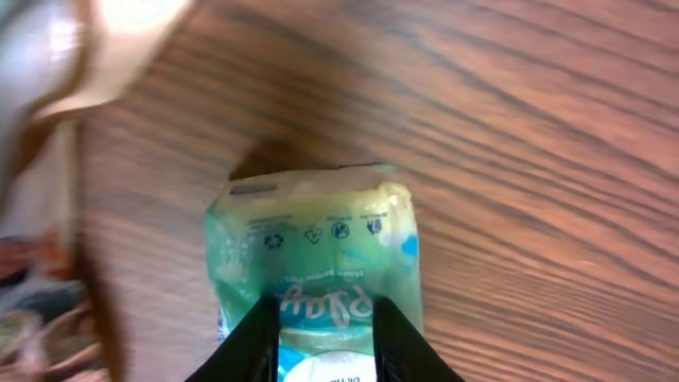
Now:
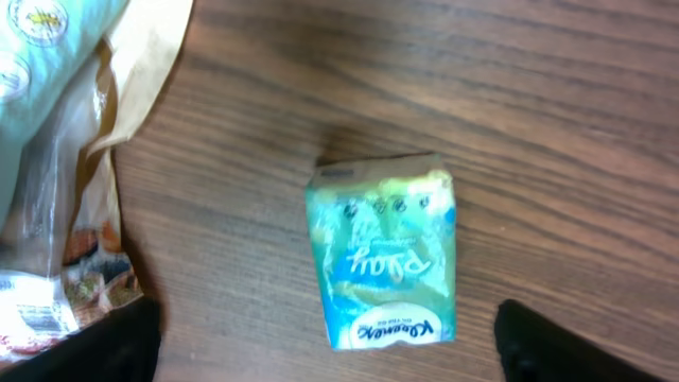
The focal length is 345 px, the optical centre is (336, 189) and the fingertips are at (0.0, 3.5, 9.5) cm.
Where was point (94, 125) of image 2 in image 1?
[50, 77]
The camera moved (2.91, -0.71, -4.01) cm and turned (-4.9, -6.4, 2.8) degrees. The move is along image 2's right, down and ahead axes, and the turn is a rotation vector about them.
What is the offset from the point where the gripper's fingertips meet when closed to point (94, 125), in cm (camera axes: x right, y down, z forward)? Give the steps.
Match in image 1: (50, 77)
Lens distortion: small
With the camera's turn undone = (50, 77) rotated by (4.9, 6.4, -2.8) degrees = (97, 67)
Parallax in y = 67 - 125 = -58 px
Pixels from centre = 67 - 189 = -122 px
Depth = (focal length · move down - pixels from centre · move ahead) / parallax = (345 · (-0.71) - (-122) · (-4.01)) / (-58) = (-244.95 - 489.22) / (-58) = -734.17 / (-58) = 12.7 cm
Right of the camera = (x - centre x) · depth / focal length = (94 - 336) · 12.7 / 345 = -8.9 cm
Down from the camera = (y - centre y) · depth / focal length = (125 - 189) · 12.7 / 345 = -2.4 cm
From the fingertips = (right, down, depth) - fingertips = (-8.9, -2.4, 12.7) - (0.0, 3.5, 9.5) = (-8.9, -5.9, 3.2) cm
Between the fingers? no
